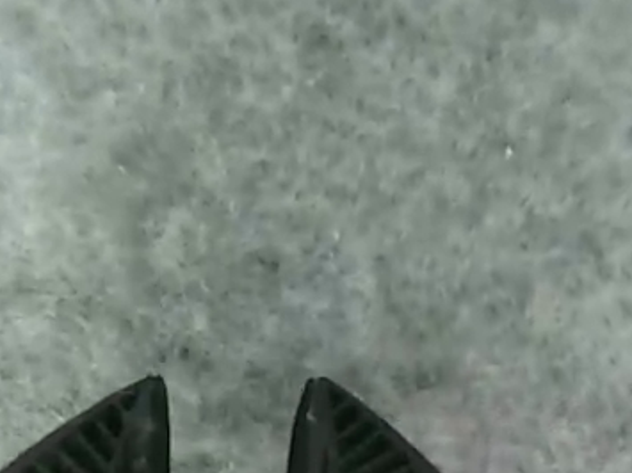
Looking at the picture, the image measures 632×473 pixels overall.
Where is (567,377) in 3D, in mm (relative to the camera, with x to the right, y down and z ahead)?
(41, 23, 136)

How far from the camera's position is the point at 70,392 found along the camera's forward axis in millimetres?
127

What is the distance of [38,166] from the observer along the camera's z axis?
4.82 inches

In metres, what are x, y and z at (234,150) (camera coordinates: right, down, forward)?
(-0.013, -0.014, 0.126)

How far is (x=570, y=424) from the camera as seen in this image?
137 millimetres

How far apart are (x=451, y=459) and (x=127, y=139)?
75 millimetres

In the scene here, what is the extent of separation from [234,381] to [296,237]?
0.085 feet

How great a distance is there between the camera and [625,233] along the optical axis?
134 mm

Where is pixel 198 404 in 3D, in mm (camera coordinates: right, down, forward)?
(-19, 28, 130)

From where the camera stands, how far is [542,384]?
0.446 ft

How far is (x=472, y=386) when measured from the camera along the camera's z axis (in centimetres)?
13.5

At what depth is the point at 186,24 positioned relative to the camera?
12.3 centimetres

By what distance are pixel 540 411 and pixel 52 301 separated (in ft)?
0.269

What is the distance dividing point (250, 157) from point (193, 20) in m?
0.022

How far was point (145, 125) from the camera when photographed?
0.405ft

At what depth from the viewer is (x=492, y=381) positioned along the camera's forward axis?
5.31 inches

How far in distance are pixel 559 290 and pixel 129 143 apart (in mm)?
73

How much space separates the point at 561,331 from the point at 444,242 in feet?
0.081
